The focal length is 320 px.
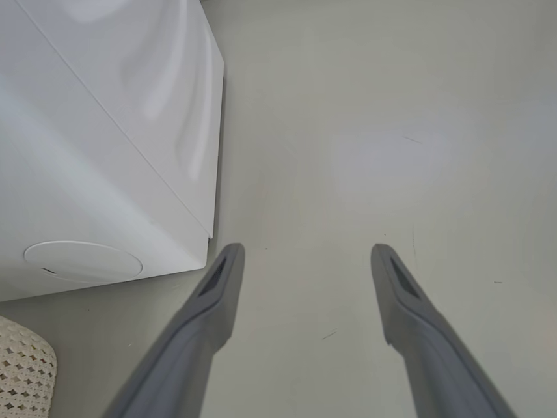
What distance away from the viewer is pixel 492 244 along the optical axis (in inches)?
12.53

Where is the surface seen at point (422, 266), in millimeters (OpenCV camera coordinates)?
(151, 60, 326)

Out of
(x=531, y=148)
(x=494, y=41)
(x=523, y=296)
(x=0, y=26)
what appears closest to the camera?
(x=0, y=26)

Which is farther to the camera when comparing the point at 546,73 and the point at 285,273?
the point at 546,73

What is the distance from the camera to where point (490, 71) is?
17.40 inches

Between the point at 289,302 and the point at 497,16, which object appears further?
the point at 497,16

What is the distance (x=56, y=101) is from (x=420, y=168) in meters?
0.367

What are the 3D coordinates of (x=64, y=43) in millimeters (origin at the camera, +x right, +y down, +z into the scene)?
(-140, -108, 209)

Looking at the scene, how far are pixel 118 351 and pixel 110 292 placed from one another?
0.077 metres

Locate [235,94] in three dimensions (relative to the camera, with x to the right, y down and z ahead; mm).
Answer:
(-75, -203, 566)

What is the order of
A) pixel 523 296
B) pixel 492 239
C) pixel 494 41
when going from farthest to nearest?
pixel 494 41
pixel 492 239
pixel 523 296

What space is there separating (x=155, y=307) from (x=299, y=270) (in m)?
0.175

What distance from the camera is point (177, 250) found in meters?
0.327

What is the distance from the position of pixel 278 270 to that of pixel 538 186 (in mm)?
307

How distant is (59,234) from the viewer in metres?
0.282

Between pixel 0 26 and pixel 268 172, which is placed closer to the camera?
pixel 0 26

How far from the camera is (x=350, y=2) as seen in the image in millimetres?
640

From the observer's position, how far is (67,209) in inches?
9.90

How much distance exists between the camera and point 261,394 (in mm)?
306

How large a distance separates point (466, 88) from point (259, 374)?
0.459 metres

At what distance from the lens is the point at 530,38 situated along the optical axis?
1.501 feet

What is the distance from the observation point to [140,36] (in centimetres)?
30.8

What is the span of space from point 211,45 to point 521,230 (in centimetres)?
52.3
